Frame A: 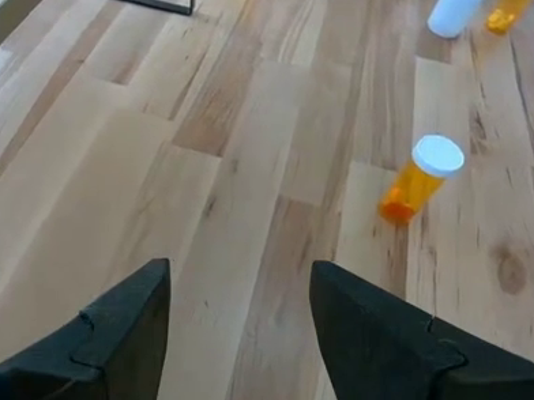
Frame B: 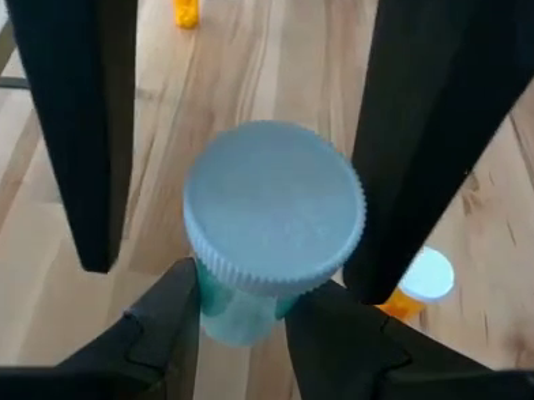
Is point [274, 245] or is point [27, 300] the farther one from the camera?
I think point [27, 300].

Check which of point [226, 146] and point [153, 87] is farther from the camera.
I'd go with point [153, 87].

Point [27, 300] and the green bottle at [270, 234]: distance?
Roughly 25.0 centimeters.

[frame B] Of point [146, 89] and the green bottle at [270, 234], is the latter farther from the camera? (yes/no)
No.

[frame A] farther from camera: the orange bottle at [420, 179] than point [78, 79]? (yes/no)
No.

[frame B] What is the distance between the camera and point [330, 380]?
Somewhere near 7.8 centimeters.

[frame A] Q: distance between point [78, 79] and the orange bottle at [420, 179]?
About 25.7 centimeters.

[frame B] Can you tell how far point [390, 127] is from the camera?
It's 7.6 centimeters away.

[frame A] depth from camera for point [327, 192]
30.9 centimeters or so.

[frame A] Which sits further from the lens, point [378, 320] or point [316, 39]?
Point [316, 39] is further.

